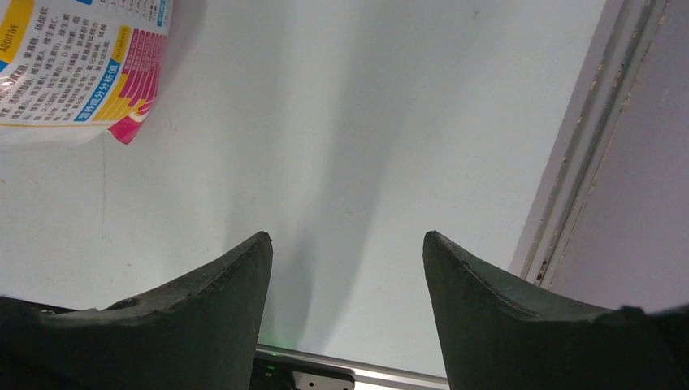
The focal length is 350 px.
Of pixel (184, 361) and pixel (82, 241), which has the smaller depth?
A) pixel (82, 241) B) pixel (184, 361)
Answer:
B) pixel (184, 361)
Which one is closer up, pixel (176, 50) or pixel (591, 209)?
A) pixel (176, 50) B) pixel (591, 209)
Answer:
A) pixel (176, 50)
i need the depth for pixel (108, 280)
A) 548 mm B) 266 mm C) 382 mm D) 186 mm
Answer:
C) 382 mm
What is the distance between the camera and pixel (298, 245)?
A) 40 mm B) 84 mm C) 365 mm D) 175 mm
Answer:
C) 365 mm
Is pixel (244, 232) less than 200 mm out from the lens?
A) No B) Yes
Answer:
A) No
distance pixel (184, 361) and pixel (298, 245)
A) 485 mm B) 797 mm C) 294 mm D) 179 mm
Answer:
C) 294 mm
